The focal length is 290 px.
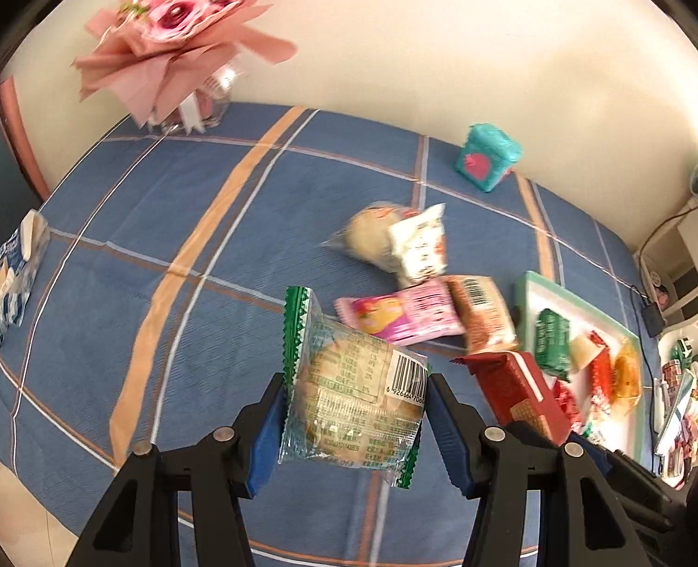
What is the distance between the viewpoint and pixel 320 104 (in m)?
0.469

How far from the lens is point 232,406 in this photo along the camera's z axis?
20.1 centimetres

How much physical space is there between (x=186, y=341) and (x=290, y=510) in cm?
16.7

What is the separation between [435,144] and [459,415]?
1.557 ft

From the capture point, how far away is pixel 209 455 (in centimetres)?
6.3

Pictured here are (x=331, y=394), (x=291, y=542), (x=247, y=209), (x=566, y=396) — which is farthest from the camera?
(x=247, y=209)

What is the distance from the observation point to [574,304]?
0.976ft

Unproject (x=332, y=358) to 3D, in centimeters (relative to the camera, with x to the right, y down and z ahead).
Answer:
(-0.6, 2.6, 9.7)

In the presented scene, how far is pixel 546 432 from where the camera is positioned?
0.316 ft

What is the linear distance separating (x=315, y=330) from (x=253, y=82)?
0.554 meters

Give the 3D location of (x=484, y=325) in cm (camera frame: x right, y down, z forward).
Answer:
(12.2, 3.6, 23.4)

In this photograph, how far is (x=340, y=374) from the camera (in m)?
0.095

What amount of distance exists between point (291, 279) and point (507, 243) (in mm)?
282

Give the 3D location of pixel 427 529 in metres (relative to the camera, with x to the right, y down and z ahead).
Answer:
(0.065, 0.203, 0.166)

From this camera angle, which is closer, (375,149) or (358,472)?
(358,472)

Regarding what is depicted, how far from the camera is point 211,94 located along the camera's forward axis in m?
0.299

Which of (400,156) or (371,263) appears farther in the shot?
(400,156)

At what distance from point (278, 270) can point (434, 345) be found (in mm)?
165

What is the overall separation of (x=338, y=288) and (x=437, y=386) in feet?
0.587

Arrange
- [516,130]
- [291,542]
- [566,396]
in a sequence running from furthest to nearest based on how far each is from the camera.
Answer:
[516,130] > [566,396] > [291,542]

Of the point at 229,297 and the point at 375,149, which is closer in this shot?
the point at 229,297

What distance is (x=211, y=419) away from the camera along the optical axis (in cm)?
19.3

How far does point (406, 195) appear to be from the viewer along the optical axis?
1.148ft
